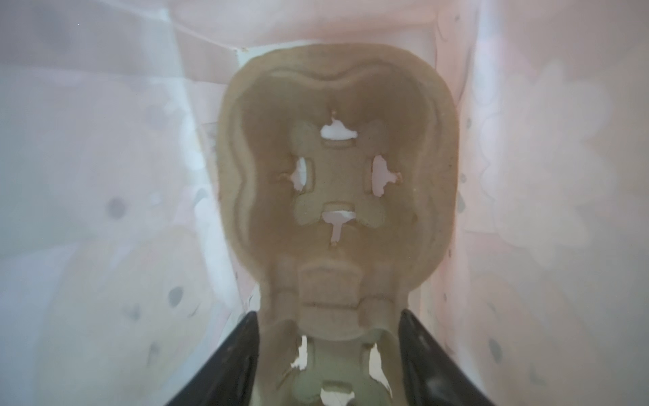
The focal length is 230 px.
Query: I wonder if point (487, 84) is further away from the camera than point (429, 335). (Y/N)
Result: Y
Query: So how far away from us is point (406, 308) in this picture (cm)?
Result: 9.7
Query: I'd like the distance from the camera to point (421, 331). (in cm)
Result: 8.2
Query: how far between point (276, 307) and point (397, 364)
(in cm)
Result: 5.6
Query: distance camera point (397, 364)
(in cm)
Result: 9.6
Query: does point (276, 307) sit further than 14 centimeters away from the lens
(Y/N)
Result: N
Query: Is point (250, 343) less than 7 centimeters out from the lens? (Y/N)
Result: N
